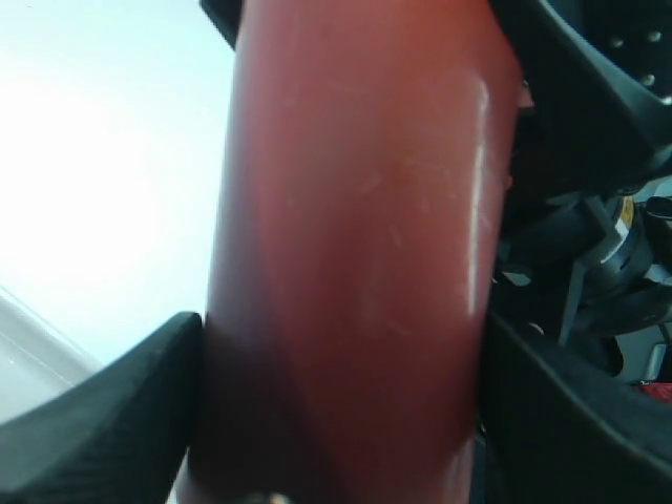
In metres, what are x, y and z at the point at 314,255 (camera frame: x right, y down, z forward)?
(-0.004, 0.005, 0.095)

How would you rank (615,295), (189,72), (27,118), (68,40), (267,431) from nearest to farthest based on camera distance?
(267,431)
(615,295)
(27,118)
(68,40)
(189,72)

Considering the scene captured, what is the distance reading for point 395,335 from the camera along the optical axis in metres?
0.098

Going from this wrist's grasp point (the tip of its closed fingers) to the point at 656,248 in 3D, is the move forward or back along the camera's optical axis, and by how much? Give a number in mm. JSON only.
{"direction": "forward", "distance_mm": 119}

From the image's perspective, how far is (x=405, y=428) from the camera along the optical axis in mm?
68

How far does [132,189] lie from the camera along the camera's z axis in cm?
33.4

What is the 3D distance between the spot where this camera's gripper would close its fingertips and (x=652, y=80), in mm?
103

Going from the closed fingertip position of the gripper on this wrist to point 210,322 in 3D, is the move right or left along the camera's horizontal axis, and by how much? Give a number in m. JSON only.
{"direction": "left", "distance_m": 0.027}

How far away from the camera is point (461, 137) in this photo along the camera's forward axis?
10.3 cm

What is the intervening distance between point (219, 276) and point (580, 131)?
91 mm

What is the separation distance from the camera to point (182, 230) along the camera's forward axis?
350mm

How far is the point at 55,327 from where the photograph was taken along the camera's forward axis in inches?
10.16

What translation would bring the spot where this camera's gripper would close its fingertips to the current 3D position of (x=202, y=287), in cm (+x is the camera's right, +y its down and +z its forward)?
(-8.9, 0.7, 22.4)

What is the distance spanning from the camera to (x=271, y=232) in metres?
0.099

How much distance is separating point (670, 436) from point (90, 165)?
32.1 centimetres

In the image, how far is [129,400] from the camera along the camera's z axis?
0.263 ft

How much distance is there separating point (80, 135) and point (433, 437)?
316 mm

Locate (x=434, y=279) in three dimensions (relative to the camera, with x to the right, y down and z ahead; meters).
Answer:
(0.019, 0.010, 0.099)

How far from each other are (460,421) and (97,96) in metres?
0.342

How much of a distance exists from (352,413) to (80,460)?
45 mm

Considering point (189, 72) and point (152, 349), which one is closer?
point (152, 349)

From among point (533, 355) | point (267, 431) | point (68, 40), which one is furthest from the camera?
point (68, 40)

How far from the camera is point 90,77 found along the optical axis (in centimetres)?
34.5

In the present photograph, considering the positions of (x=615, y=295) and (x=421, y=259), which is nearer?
(x=421, y=259)

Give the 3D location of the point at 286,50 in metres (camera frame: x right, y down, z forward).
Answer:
(-0.009, -0.035, 0.102)

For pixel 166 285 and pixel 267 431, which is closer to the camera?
pixel 267 431
